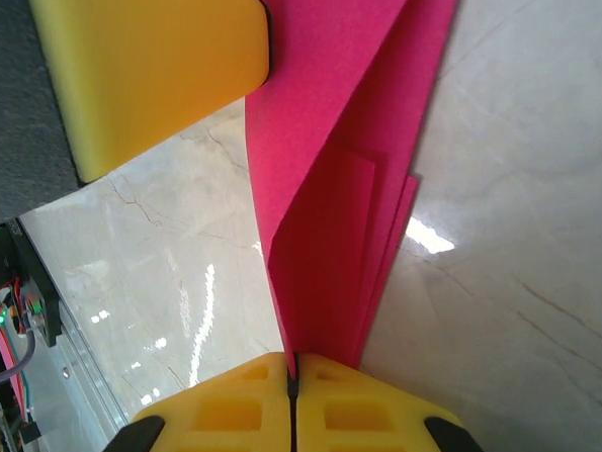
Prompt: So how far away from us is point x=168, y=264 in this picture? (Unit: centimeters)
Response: about 14.2 centimeters

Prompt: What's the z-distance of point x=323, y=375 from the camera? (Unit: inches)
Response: about 3.1 inches

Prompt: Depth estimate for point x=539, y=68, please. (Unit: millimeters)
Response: about 50 millimeters

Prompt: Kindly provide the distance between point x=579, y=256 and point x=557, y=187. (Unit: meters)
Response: about 0.009 meters

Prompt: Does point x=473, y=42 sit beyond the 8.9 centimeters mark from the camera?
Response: no

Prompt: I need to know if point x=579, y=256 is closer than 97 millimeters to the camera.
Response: yes

